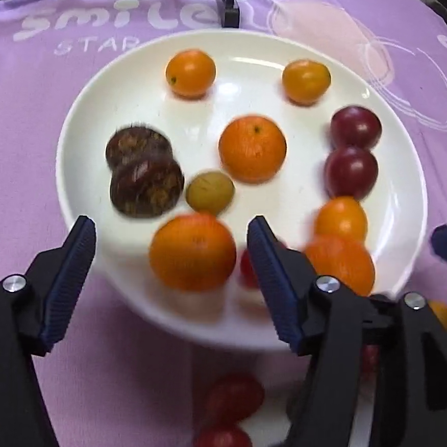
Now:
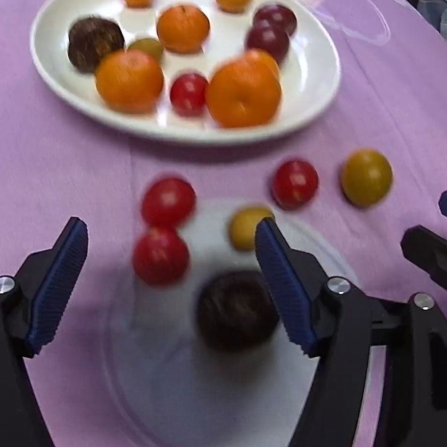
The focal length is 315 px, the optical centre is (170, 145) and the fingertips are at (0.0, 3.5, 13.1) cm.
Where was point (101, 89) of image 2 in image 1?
[158, 271]
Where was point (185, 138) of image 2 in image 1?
[258, 348]
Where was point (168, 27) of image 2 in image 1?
[235, 152]
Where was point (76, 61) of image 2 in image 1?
[123, 208]
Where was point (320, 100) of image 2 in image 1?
[411, 258]
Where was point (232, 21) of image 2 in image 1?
[305, 118]
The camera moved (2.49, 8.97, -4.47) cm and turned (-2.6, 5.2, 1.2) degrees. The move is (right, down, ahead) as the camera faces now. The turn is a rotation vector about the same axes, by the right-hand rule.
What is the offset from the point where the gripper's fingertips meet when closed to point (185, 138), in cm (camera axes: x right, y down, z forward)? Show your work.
In image 1: (258, 348)
Lens distortion: too large to triangulate
Depth by eye ≈ 16.6 cm
Right of the camera = (x - centre x) · depth / focal length = (185 - 170) · 16.6 / 315 = 0.8 cm
Down from the camera = (y - centre y) · depth / focal length = (138 - 145) · 16.6 / 315 = -0.4 cm
From the fingertips = (right, down, depth) - fingertips = (0.8, -0.4, 16.6) - (0.0, 3.5, 13.1) = (0.8, -3.9, 3.5) cm
If I closed now, would that point be between the fingertips? no
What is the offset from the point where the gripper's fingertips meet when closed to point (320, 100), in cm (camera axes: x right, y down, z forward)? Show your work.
In image 1: (411, 258)
Lens distortion: too large to triangulate
Depth by eye ≈ 19.3 cm
Right of the camera ≈ 10.1 cm
Down from the camera ≈ -3.0 cm
From the fingertips = (right, down, depth) - fingertips = (10.1, -3.0, 19.3) - (0.0, 3.5, 13.1) = (10.1, -6.5, 6.2) cm
If I closed now, would that point be between the fingertips? no
